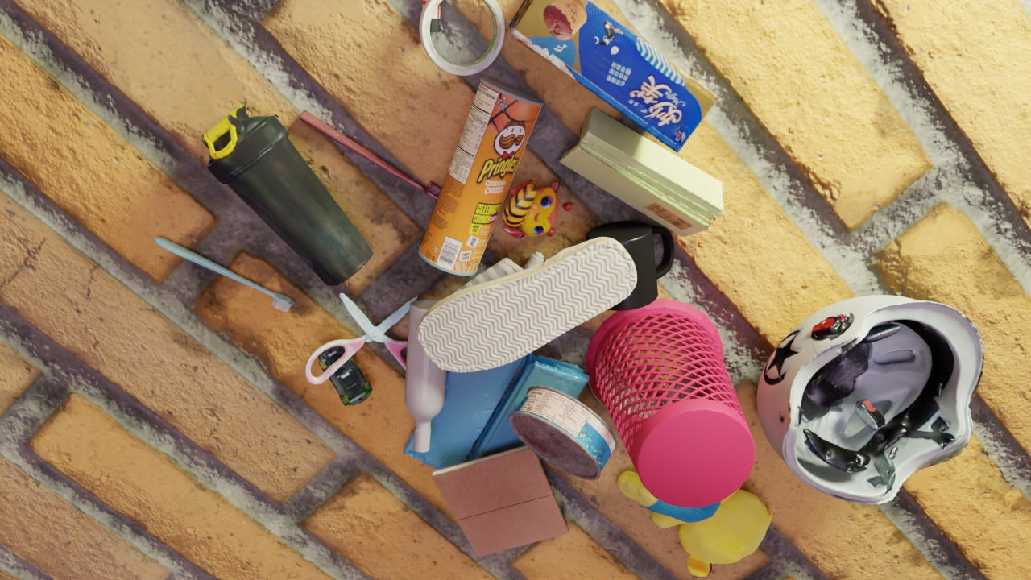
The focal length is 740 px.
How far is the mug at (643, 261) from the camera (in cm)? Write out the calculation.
Opposite edges: (630, 220), (630, 310)
Physical span parallel to the image plane ≈ 10.9 cm
Span in pixels = 310 − 220 = 90 px
Distance from the camera = focal length × physical span / span in pixels = 740 × 10.9 / 90 = 89.6 cm
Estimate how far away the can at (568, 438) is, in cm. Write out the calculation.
Opposite edges: (521, 402), (607, 462)
Physical span parallel to the image plane ≈ 12.8 cm
Span in pixels = √((607 − 521)² + (462 − 402)²) = 105 px
Distance from the camera = focal length × physical span / span in pixels = 740 × 12.8 / 105 = 90.2 cm
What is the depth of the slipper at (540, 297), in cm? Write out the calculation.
Opposite edges: (423, 348), (635, 267)
Physical span parallel to the image plane ≈ 27.0 cm
Span in pixels = √((635 − 423)² + (348 − 267)²) = 227 px
Distance from the camera = focal length × physical span / span in pixels = 740 × 27.0 / 227 = 88.0 cm
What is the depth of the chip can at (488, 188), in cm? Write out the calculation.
Opposite edges: (510, 88), (441, 271)
Physical span parallel to the image plane ≈ 22.5 cm
Span in pixels = √((510 − 441)² + (271 − 88)²) = 196 px
Distance from the camera = focal length × physical span / span in pixels = 740 × 22.5 / 196 = 84.9 cm
